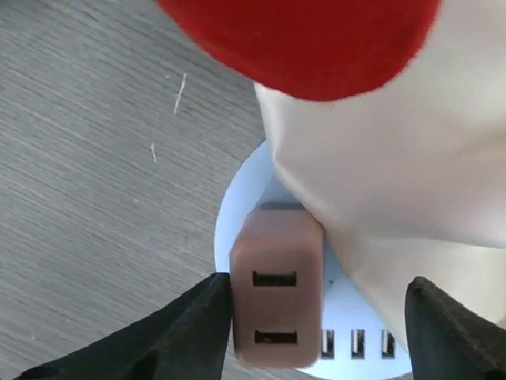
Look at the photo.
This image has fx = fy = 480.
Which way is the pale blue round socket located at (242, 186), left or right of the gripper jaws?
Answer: To bring the tool in line with the pale blue round socket located at (242, 186), nudge it left.
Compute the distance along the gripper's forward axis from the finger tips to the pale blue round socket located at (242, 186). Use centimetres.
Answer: The fingertips would come level with the pale blue round socket located at (242, 186) after a forward move of 3.9 centimetres.
